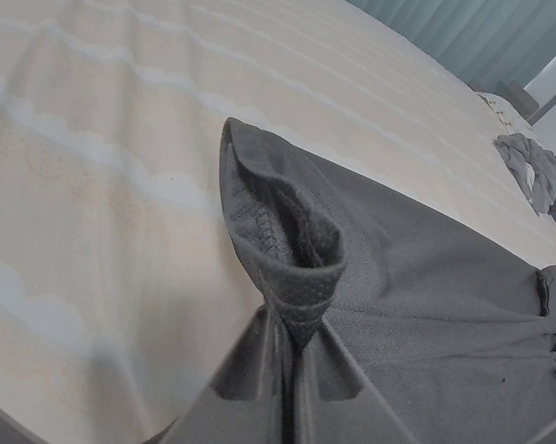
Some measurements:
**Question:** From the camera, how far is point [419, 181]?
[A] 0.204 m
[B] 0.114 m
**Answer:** A

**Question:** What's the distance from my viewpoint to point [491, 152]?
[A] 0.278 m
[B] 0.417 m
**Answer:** B

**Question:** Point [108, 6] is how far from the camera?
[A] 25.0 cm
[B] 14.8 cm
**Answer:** B

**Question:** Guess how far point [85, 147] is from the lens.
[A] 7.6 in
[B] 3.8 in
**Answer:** B

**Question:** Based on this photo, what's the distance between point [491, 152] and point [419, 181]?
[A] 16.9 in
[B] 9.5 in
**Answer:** A

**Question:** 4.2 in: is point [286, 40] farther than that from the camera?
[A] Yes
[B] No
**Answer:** A

